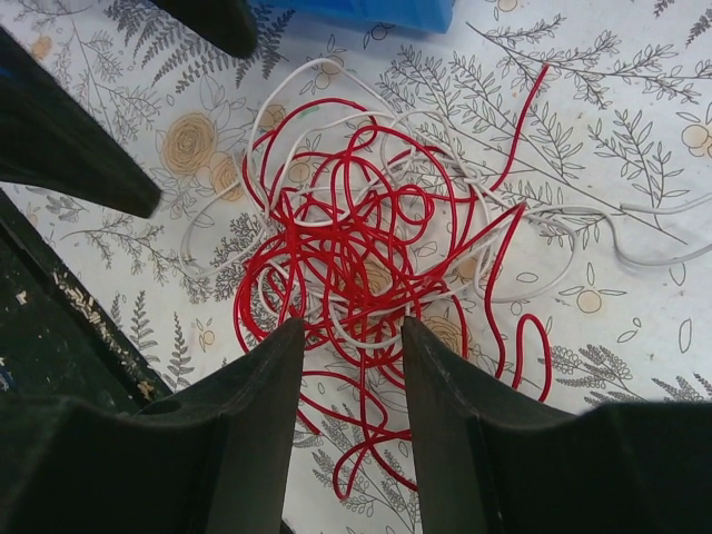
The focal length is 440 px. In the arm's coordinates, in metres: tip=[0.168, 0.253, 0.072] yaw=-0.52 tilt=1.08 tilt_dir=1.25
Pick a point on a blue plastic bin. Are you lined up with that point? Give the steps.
Blue plastic bin: at (431, 16)
Spot straight below the gripper: (396, 333)
Offset right in the picture ≈ 0.026 m
Offset up in the picture ≈ 0.129 m
Picture right, in the arm's axes = (cos(yaw), sin(yaw)) = (cos(-0.52), sin(-0.52)) = (0.868, -0.497)
Picture up, in the arm's axes = (-sin(yaw), cos(yaw)) = (0.497, 0.868)
Move = offset right * picture right + offset up * picture up = 0.026 * (0.868, -0.497) + 0.129 * (0.497, 0.868) = (0.087, 0.099) m
New position = tip + move = (0.168, 0.253) + (0.087, 0.099) = (0.255, 0.352) m
Distance to move = sqrt(0.087^2 + 0.099^2) = 0.132 m
Lined up (within 0.02 m)? 0.132 >= 0.02, so no
